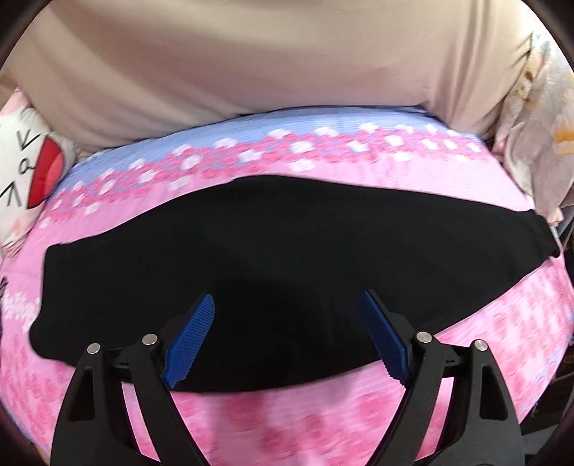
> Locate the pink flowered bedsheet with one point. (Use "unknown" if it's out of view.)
<359, 412>
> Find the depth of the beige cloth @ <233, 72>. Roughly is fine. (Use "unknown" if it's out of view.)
The camera is 30 cm from the beige cloth @ <233, 72>.
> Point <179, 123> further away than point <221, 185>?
yes
